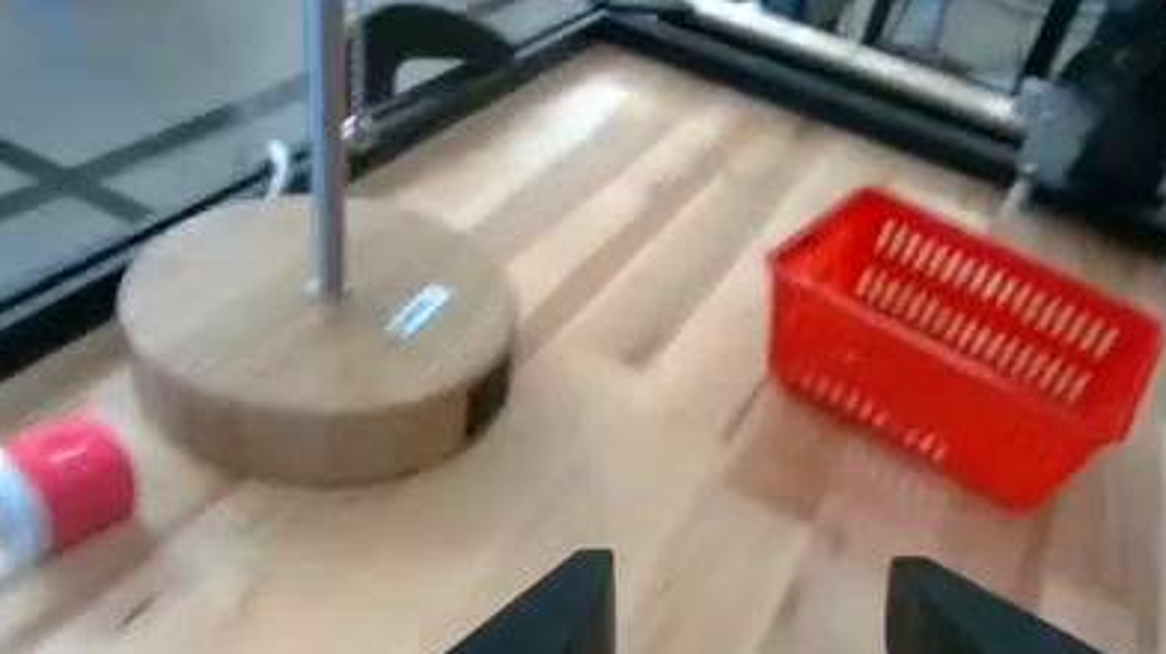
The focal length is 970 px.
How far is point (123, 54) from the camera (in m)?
2.228
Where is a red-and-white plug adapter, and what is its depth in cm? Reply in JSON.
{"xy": [52, 480], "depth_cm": 27.5}
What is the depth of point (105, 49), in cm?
223.3
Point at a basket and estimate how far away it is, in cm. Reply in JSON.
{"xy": [932, 381], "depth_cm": 37.6}
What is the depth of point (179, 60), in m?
2.257
